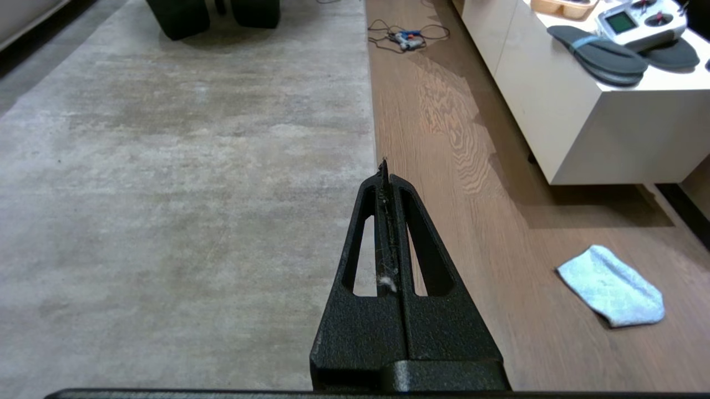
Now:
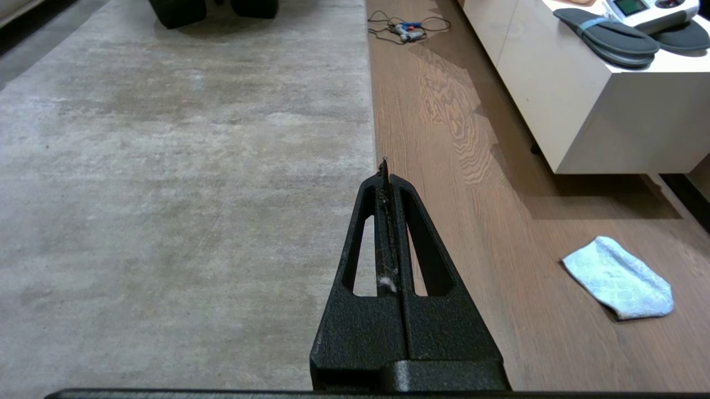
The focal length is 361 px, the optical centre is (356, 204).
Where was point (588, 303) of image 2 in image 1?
[582, 311]
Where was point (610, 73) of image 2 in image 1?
[600, 91]
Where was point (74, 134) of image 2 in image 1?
[84, 148]
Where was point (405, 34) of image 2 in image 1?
[404, 43]
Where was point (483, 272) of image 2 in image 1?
[481, 282]
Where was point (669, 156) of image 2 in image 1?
[661, 167]
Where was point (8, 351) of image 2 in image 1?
[30, 361]
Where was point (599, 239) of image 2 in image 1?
[593, 248]
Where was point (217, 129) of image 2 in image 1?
[222, 141]
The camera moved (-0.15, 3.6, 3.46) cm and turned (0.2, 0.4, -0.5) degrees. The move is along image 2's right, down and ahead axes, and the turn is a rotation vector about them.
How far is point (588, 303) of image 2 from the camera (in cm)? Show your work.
Match in image 1: (582, 311)
Lens distortion: small
Corrected for the turn = (582, 311) rotated by (-0.2, -0.4, 0.5) degrees = (578, 314)
Disparity in y = 314 − 303 = 11 px
Pixels from centre = 314 − 204 = 110 px
Depth = (focal length × move down − pixels from centre × move ahead) ÷ disparity = (361 × 3.6 − 110 × 3.46) ÷ 11 = (1299.6 − 380.6) ÷ 11 = 919 ÷ 11 = 83.5 cm
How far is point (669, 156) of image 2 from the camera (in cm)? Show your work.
Match in image 1: (661, 167)
Lens distortion: small
Corrected for the turn = (661, 167) rotated by (-0.2, -0.4, 0.5) degrees = (657, 171)
Disparity in y = 171 − 156 = 15 px
Pixels from centre = 171 − 204 = -33 px
Depth = (focal length × move down − pixels from centre × move ahead) ÷ disparity = (361 × 3.6 − (-33) × 3.46) ÷ 15 = (1299.6 − (-114.18)) ÷ 15 = 1413.78 ÷ 15 = 94.3 cm
